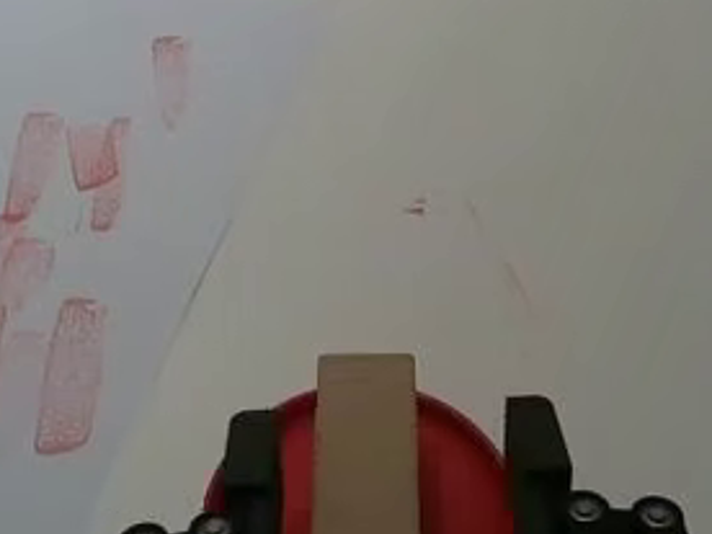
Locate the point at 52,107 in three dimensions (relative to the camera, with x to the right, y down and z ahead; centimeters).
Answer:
(-8.9, -4.7, 29.8)

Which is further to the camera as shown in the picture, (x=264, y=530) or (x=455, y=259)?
(x=455, y=259)

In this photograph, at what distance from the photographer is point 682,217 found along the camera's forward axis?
0.267 metres

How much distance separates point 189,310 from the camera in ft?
0.838

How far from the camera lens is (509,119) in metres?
0.289

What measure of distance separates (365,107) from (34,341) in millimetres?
112

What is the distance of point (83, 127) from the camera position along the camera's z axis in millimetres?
292

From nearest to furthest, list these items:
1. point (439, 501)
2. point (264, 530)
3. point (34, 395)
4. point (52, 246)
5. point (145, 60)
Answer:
point (264, 530)
point (439, 501)
point (34, 395)
point (52, 246)
point (145, 60)

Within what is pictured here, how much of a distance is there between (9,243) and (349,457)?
0.144 metres

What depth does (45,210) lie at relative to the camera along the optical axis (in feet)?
0.904

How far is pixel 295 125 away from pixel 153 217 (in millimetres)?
49

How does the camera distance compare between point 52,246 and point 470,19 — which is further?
point 470,19

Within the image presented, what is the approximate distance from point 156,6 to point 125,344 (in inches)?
4.95

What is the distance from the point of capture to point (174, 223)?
10.72 inches

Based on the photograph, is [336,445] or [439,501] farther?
[439,501]

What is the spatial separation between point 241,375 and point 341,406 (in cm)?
8.1

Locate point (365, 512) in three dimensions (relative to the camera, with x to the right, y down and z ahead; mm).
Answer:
(1, 37, 159)

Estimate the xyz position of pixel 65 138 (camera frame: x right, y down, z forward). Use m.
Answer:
(-0.083, -0.037, 0.291)

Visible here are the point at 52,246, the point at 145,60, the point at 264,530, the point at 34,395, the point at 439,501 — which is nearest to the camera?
the point at 264,530

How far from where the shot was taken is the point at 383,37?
0.310m

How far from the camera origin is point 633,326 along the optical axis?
0.249m

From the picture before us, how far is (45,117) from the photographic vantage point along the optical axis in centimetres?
29.6

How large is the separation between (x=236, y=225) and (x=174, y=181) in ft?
0.078
